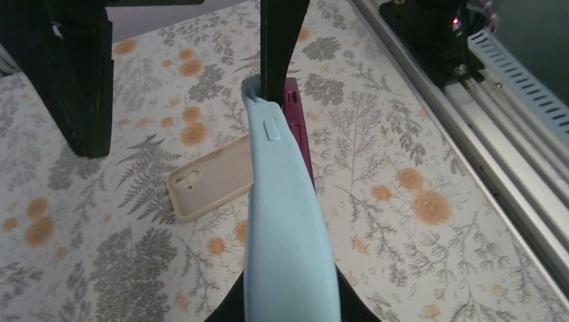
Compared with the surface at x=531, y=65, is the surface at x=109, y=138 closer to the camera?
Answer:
Yes
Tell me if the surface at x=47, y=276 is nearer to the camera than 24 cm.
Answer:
No
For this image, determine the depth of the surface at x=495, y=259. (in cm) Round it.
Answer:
29 cm
